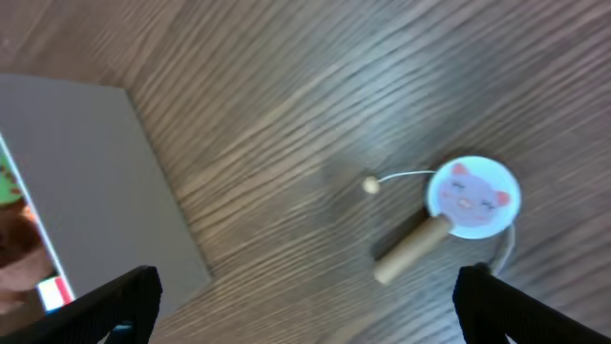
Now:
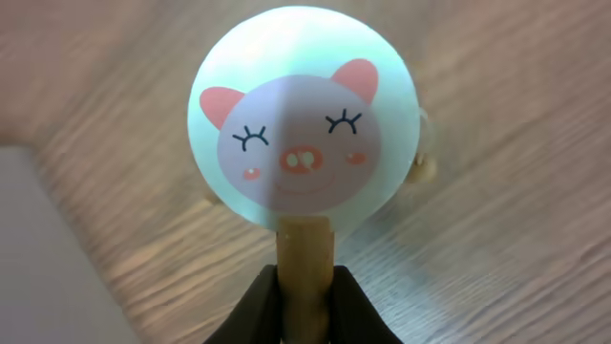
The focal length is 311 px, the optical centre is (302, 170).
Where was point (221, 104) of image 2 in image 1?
moved
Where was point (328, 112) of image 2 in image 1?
moved
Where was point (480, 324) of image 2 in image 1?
[529, 265]
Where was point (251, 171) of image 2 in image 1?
moved
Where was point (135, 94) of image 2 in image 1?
[199, 40]
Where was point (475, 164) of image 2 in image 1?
[519, 81]
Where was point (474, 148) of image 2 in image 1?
[517, 63]
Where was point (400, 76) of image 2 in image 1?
moved
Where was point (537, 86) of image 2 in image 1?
out of view
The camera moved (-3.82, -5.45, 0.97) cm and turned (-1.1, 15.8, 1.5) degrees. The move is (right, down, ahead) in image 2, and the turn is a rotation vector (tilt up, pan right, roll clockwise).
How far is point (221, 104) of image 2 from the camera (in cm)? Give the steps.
Match in image 1: it moved, so can't triangulate
Depth by eye ≈ 7.2 cm
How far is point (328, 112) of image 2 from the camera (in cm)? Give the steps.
Match in image 1: it moved, so can't triangulate
Depth by eye ≈ 7.1 cm
